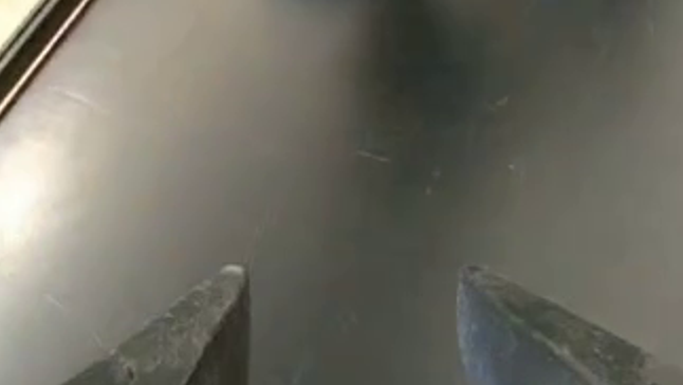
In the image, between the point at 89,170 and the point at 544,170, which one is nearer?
the point at 544,170

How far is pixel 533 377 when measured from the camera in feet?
0.265

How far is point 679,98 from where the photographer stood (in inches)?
15.36

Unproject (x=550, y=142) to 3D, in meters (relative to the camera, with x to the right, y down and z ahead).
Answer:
(0.118, -0.028, 0.397)

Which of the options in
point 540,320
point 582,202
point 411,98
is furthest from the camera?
point 411,98

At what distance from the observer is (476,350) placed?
0.328ft

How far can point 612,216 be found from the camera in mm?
368

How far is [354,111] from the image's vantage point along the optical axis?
0.440 m

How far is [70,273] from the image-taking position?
0.433 m

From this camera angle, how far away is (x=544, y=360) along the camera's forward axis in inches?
3.07

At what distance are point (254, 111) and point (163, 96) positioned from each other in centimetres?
7.6

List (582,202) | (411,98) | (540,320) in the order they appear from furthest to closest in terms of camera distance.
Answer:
(411,98) > (582,202) > (540,320)

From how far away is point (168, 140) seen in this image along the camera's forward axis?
465 millimetres

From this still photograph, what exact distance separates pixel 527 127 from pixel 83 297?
11.40 inches

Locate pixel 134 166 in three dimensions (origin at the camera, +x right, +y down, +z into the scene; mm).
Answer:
(-143, -18, 462)

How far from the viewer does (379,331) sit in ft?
1.210

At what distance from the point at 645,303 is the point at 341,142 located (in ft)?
0.628

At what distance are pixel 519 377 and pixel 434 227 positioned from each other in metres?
0.305

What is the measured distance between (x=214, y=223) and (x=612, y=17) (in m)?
0.274

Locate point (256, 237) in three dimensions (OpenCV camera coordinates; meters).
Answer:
(-0.052, 0.027, 0.412)

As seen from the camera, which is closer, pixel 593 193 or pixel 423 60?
pixel 593 193

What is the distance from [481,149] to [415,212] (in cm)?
5.4

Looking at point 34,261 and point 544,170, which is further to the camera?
point 34,261
